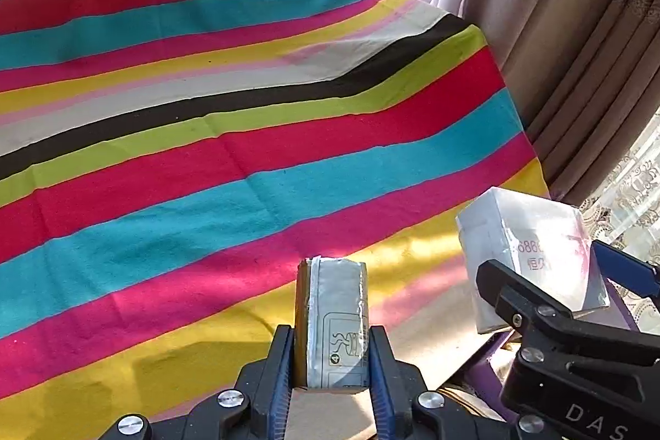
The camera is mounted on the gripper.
In terms of the image's left and right, which way does the striped cloth at pixel (170, 175) go to reach the narrow silvery packet? Answer: right
The narrow silvery packet wider than 10 millimetres? Answer: Yes.
So to get the narrow silvery packet to the striped cloth at pixel (170, 175), are we moving it closer to the camera or farther from the camera? Answer: farther
If you start at the narrow silvery packet and move toward the striped cloth at pixel (170, 175) in the picture, do you go down or up? Answer: up
